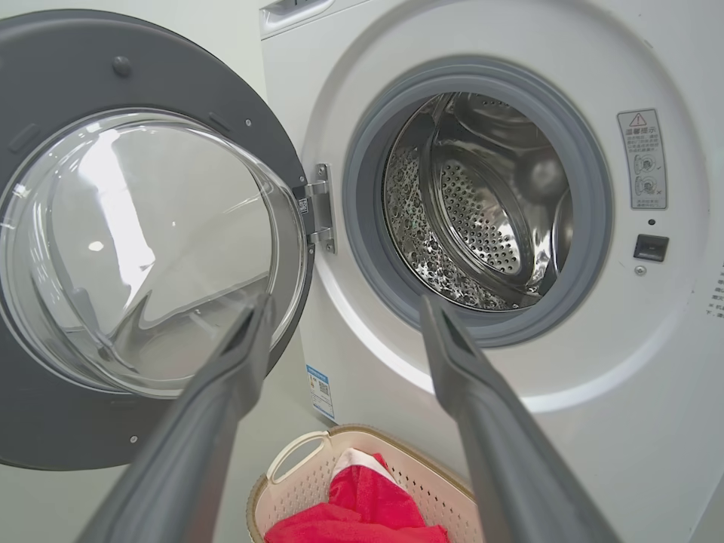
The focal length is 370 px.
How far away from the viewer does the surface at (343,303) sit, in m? 0.583 metres.
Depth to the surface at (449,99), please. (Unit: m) 0.413 metres.
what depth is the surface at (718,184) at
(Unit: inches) 10.2 inches.
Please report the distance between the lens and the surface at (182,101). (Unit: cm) 33.7 centimetres.
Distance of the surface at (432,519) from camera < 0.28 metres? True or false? False.
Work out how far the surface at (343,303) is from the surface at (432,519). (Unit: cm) 31.6 centimetres.
